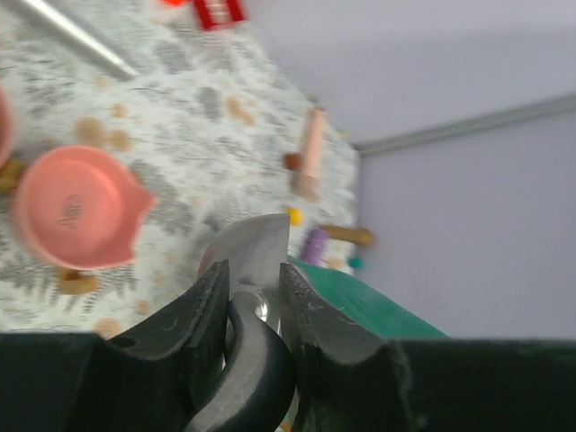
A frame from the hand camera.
(1) Quick one: depth of the spot at [58, 283]?
Solution: about 0.391 metres
(2) Quick one: depth of the spot at [213, 381]?
Solution: about 0.098 metres
(3) Quick one: depth of the spot at [157, 156]?
Solution: about 0.522 metres
(4) Quick one: depth of the spot at [93, 39]?
Solution: about 0.428 metres
